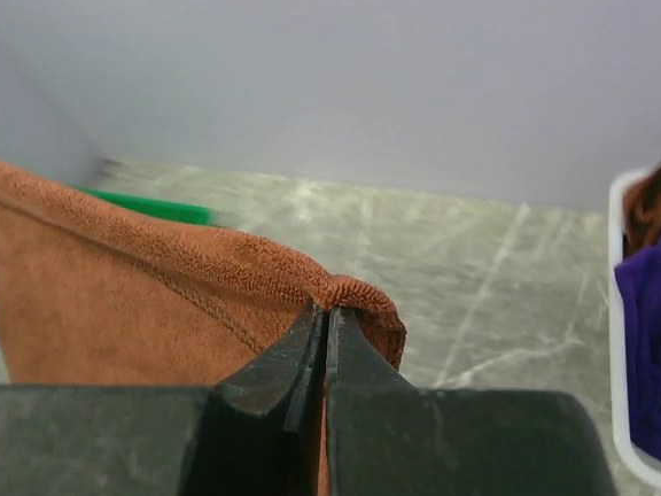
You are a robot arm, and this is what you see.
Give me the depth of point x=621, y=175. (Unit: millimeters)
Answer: about 550 millimeters
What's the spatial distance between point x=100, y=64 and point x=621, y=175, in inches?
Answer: about 29.5 inches
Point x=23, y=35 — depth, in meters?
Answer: about 0.684 meters
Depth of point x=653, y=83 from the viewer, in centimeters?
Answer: about 43.3 centimeters
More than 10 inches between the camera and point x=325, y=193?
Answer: yes
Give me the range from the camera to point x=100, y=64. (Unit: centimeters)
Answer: about 69.1 centimeters
